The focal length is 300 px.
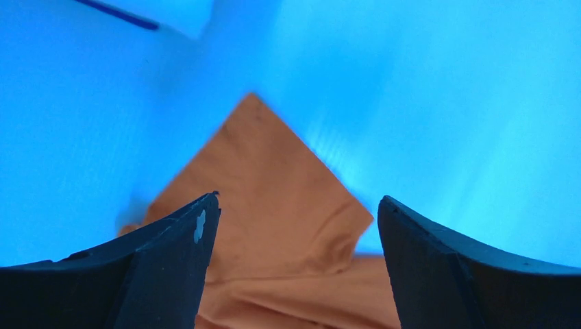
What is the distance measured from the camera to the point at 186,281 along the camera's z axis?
10.8 cm

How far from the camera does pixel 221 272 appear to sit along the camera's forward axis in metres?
0.261

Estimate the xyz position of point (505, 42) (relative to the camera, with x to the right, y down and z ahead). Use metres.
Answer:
(0.191, -0.111, 0.266)

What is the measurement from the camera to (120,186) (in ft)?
0.727

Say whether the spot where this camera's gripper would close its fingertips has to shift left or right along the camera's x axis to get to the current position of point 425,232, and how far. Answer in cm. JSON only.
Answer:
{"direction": "right", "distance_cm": 4.2}

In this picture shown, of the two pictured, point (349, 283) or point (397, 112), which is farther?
point (349, 283)

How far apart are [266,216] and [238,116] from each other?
8.9 cm

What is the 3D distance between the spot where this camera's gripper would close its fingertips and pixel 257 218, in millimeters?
114

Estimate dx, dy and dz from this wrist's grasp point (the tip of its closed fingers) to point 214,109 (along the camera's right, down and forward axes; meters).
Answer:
(-0.061, -0.061, 0.074)

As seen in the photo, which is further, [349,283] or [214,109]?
[349,283]

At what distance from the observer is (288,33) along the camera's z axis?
0.221 m

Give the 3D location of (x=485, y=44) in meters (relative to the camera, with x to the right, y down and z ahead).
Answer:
(0.170, -0.107, 0.261)

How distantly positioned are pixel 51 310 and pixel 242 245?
209mm

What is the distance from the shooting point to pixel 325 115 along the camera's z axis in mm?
245

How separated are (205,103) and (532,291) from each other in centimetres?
21.2

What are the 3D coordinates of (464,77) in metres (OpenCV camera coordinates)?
(0.152, -0.079, 0.265)

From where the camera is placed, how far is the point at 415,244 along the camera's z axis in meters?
0.100

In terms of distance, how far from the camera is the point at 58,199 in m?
0.214

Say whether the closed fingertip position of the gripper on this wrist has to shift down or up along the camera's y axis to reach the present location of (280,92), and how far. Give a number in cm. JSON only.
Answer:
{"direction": "up", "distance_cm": 7.5}

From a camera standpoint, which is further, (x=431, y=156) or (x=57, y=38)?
(x=431, y=156)

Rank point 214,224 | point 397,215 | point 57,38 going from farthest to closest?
1. point 57,38
2. point 214,224
3. point 397,215

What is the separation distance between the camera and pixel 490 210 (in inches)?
12.42

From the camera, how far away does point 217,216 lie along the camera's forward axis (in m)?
0.151

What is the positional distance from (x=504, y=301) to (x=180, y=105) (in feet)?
0.703

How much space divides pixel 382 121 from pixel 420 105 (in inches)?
1.51

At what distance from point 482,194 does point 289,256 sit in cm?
21.1

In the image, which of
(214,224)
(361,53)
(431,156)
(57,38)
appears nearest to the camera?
(214,224)
